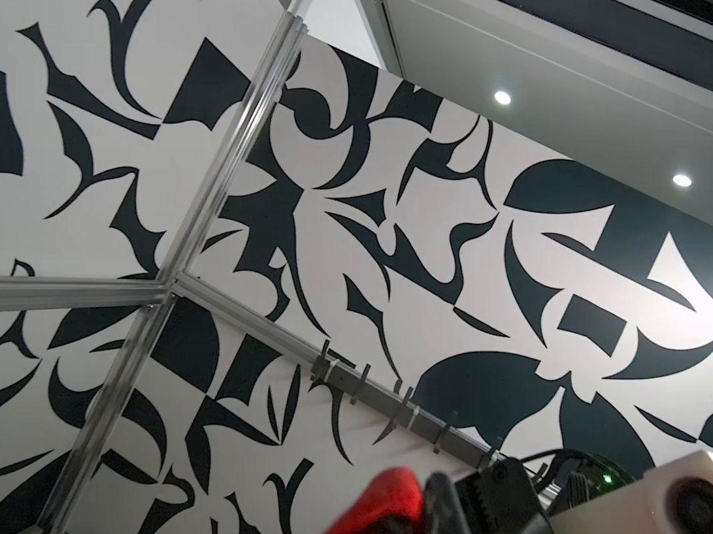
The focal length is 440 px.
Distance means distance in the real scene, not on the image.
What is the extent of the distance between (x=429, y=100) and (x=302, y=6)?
428 mm

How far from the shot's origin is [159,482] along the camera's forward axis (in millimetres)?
845

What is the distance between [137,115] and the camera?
644 millimetres

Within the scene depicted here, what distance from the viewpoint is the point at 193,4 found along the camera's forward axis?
2.067 feet

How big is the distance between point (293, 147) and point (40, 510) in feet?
2.425

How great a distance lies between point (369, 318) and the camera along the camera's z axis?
2.518 feet

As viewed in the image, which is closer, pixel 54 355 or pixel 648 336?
pixel 648 336

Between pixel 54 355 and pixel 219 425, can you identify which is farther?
pixel 219 425

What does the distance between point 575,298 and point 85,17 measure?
2.439 ft

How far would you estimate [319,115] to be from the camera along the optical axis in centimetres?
81.3

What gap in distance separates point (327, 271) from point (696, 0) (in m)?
1.918

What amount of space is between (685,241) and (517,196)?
0.275 meters

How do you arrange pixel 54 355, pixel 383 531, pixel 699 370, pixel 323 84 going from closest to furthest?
pixel 383 531, pixel 699 370, pixel 54 355, pixel 323 84

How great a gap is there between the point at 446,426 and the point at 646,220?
0.451 m

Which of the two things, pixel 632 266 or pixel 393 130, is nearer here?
pixel 632 266

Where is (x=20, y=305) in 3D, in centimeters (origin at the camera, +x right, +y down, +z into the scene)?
(-40.0, 4.2, 59.5)

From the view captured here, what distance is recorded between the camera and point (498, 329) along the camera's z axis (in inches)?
27.98

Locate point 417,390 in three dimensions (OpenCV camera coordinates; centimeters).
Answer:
(10.9, 19.3, 74.0)

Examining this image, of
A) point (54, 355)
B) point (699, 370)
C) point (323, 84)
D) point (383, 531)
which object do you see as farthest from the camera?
point (323, 84)

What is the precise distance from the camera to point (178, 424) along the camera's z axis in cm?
84.4

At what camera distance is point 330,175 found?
80.0 cm

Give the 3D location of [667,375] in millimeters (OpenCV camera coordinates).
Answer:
(495, 162, 640)

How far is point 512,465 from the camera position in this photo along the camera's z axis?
0.631ft
